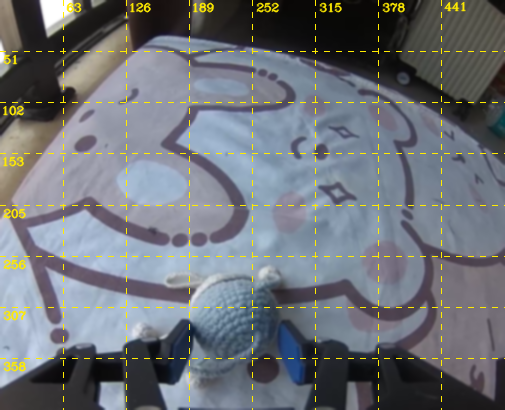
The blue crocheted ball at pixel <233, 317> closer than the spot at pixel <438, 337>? Yes.
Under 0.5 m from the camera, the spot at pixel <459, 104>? No.
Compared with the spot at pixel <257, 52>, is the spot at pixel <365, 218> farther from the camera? No.
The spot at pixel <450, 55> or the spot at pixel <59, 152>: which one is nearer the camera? The spot at pixel <59, 152>.
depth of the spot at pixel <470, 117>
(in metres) ~0.957 m.
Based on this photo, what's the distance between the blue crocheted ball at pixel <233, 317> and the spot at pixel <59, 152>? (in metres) ~0.257 m.
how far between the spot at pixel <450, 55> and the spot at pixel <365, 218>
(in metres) ~0.940 m.
